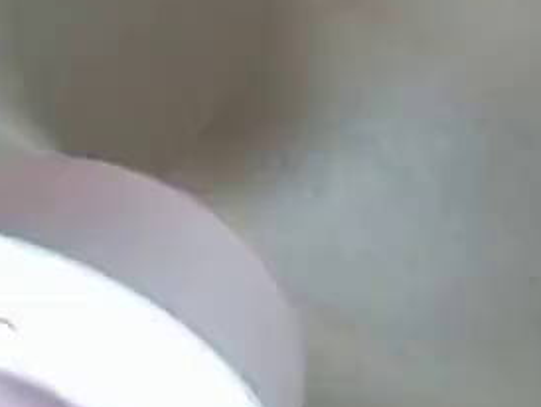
[request] Roughly how far is the surface at x=141, y=159 from the surface at x=208, y=119 in the actual scene, in inches?
[reply] 1.1in
[request] depth from camera for the surface at x=208, y=119
Measure in inches.
[reply] 9.4in
[request] Please give distance of the surface at x=273, y=103 from the surface at x=310, y=32. Measure in inches.
[reply] 1.0in
[request] In the actual world, the surface at x=145, y=394 is how far from the surface at x=514, y=135, in inches?
[reply] 5.2in
